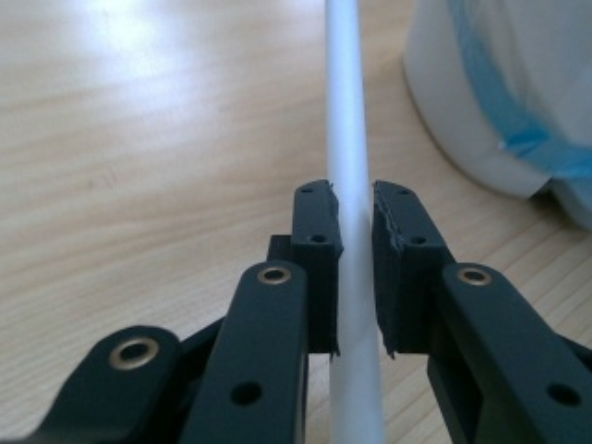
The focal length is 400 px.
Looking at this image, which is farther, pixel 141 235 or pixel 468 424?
pixel 141 235

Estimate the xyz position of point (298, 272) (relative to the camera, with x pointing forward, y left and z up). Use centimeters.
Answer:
(7.8, -0.1, -1.0)

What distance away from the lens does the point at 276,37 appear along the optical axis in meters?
0.301

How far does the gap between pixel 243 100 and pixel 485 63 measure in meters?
0.141

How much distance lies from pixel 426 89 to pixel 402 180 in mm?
69

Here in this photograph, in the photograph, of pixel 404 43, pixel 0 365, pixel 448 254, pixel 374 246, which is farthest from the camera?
pixel 404 43

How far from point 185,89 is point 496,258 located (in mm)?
206

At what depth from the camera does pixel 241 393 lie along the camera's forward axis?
53 millimetres

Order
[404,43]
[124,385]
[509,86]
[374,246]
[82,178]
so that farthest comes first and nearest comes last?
[404,43]
[82,178]
[509,86]
[374,246]
[124,385]

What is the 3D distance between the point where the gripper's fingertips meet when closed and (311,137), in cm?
14.0

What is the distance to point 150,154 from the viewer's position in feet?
0.719

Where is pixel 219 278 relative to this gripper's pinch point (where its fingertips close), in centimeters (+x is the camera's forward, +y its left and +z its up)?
(7.3, 4.6, -2.9)

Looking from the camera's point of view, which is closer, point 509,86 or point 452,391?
point 452,391

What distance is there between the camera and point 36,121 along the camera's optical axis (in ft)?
0.741

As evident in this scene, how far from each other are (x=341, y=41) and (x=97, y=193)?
0.136m

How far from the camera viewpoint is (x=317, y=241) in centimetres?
8.7

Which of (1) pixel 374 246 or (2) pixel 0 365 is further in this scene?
(2) pixel 0 365

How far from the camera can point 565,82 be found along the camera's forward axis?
14.9 cm

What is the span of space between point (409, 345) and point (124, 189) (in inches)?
6.54

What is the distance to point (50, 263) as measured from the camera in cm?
17.7

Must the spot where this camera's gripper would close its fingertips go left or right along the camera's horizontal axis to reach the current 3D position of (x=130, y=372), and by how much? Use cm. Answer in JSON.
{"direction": "left", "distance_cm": 3.5}

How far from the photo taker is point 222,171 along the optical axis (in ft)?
0.713

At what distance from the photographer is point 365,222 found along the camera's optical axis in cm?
11.0

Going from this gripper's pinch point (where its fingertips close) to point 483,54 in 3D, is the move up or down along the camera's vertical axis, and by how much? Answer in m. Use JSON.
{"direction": "up", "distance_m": 0.075}

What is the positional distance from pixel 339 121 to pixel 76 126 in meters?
0.168

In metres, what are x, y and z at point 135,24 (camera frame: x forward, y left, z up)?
(0.291, 0.113, 0.139)

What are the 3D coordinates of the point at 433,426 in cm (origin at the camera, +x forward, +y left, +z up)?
(15.0, -5.3, -7.8)
